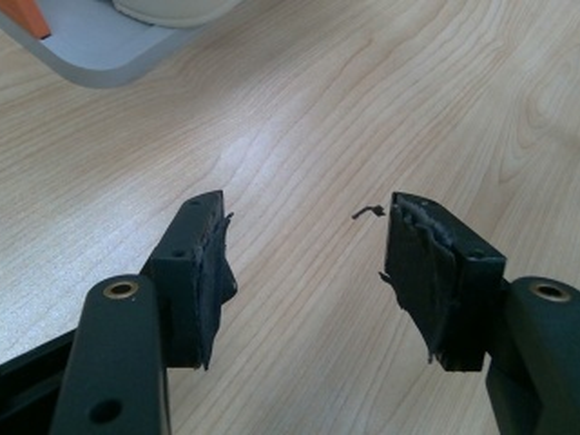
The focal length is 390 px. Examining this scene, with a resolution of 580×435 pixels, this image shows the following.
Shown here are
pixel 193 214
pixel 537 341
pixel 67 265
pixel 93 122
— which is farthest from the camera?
pixel 93 122

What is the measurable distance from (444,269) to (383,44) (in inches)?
9.44

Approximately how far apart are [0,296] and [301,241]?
121 mm

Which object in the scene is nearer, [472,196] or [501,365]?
[501,365]

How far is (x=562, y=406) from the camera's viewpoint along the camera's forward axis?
0.05 meters

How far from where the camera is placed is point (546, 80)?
13.64 inches

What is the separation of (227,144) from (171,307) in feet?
0.43

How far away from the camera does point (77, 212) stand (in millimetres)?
152

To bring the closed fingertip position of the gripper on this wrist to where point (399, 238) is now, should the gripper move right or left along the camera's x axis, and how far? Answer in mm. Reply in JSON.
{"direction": "right", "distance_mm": 24}

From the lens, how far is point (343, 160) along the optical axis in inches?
8.61

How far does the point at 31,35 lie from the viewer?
0.538ft

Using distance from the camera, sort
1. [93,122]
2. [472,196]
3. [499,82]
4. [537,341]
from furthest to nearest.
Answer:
[499,82] > [472,196] > [93,122] > [537,341]

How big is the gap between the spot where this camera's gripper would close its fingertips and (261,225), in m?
0.07

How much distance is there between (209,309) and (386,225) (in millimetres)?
146

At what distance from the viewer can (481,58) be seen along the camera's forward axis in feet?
1.05

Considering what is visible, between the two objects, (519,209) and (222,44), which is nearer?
(222,44)

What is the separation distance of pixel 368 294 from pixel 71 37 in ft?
0.60

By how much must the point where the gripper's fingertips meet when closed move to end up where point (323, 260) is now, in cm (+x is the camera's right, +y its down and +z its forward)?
(1.2, 1.3, 7.4)

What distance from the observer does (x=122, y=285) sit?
0.07m

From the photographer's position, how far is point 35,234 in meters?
0.14

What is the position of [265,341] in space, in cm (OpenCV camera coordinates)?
(-1.0, 5.1, 16.1)

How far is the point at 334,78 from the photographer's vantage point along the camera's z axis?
0.797 ft

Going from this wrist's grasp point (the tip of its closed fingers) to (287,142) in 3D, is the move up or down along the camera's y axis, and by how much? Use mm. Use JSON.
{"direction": "up", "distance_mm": 47}

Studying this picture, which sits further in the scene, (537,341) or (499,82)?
(499,82)

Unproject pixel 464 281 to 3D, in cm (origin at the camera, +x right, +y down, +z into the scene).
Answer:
(3.3, 1.2, 7.6)

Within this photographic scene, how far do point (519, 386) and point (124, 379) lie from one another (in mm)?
65

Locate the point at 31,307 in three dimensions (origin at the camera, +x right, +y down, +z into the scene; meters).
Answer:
(-0.091, 0.032, 0.133)
